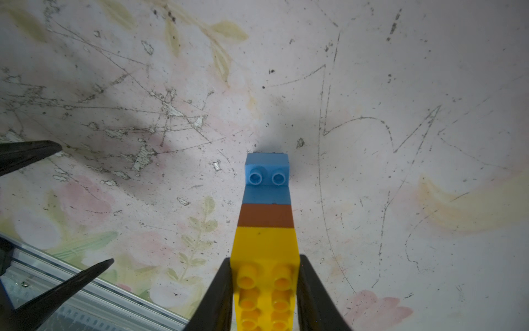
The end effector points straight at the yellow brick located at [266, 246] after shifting 0.1 centimeters right and 1.3 centimeters up.
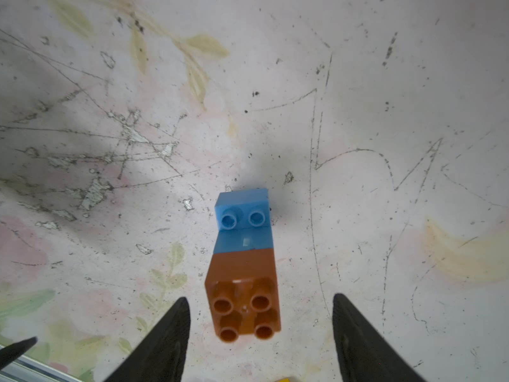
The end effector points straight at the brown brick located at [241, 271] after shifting 0.8 centimeters left and 1.3 centimeters up.
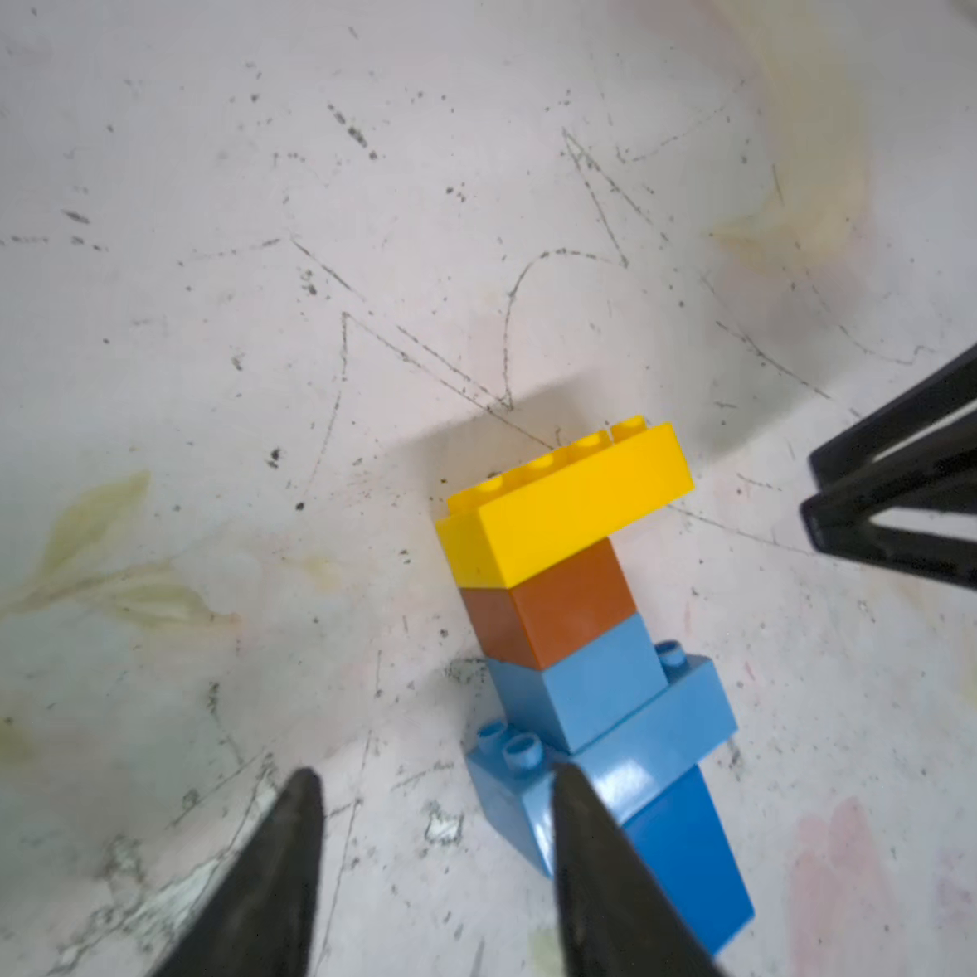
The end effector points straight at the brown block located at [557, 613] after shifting 2.9 centimeters right and 0.2 centimeters up.
